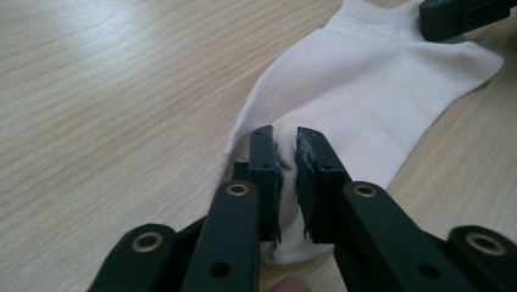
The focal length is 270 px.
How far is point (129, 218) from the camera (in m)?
0.096
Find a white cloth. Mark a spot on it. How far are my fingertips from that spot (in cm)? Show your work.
Where the fingertips would meet: pixel (281, 163), depth: about 11.4 cm
White cloth: pixel (365, 82), depth: about 13.0 cm
Forward = object depth - fingertip depth = 13.0 - 11.4 = 1.6 cm
Right of the fingertips: about 4.3 cm
Down from the fingertips: about -3.9 cm
Total distance = sqrt(forward^2 + right^2 + down^2) = sqrt(1.6^2 + 4.3^2 + (-3.9)^2) = 6.0 cm
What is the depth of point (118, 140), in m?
0.110
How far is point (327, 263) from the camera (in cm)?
8.7
